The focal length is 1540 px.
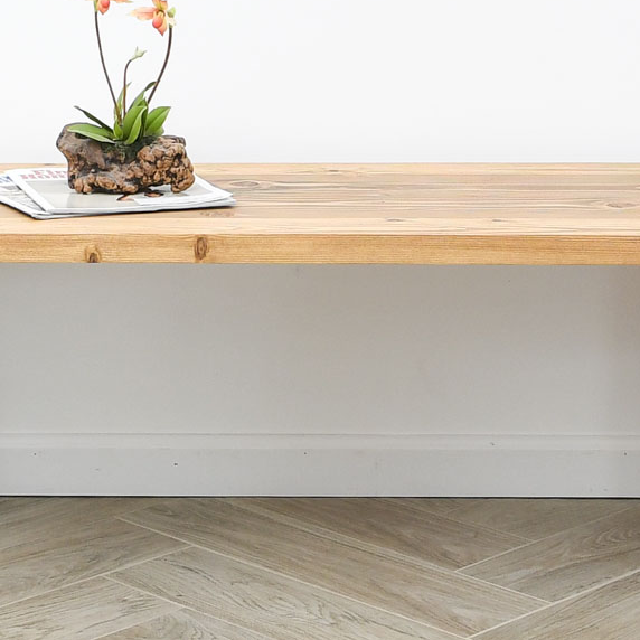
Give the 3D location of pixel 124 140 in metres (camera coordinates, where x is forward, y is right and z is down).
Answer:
(2.23, -0.28, -0.26)

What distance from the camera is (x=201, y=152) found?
8.56 feet

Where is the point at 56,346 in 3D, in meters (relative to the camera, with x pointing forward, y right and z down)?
(2.69, -0.46, 0.05)

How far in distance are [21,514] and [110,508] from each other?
15 cm

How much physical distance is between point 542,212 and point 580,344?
1.76 ft

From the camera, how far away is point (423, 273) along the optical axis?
2664mm

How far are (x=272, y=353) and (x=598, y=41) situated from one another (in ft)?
2.52

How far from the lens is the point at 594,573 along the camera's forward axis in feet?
7.90

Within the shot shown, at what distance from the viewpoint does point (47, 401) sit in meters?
2.71

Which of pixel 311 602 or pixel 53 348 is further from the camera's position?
pixel 53 348

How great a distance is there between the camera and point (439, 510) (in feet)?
8.75

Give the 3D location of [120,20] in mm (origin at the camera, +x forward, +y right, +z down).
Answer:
(2540, -331, -496)

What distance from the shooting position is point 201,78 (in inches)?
102

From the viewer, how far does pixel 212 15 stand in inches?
100

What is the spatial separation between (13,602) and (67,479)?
46 centimetres

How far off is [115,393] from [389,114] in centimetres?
68

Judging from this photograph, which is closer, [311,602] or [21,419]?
[311,602]

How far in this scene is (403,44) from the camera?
257 centimetres

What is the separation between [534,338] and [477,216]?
1.84 ft

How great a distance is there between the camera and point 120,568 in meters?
2.41
